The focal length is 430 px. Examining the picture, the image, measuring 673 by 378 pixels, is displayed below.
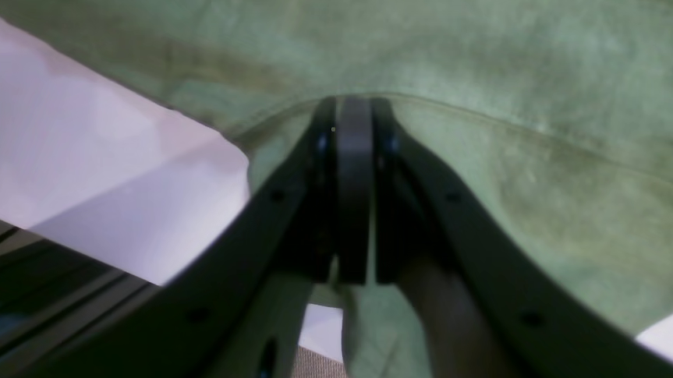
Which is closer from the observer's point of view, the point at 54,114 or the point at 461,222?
the point at 461,222

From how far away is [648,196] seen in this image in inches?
6.25

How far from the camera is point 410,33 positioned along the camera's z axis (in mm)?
161

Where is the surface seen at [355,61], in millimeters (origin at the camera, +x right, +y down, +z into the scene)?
(8, -50, 164)

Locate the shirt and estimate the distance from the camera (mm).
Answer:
[485,24], 156 mm

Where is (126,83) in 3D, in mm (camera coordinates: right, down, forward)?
(-88, -45, 182)

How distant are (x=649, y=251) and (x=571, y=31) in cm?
9.3

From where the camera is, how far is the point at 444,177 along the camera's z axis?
0.09 meters

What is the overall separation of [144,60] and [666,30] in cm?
20.4

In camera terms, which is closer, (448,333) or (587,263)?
(448,333)

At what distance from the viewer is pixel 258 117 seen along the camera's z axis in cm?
17.3

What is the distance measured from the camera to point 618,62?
15.0cm

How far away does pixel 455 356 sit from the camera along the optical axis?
7.3 cm

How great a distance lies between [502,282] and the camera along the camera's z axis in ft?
0.21

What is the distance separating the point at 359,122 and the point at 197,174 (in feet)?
0.37

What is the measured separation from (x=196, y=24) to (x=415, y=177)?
12.9 cm

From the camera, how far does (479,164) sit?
0.16 metres
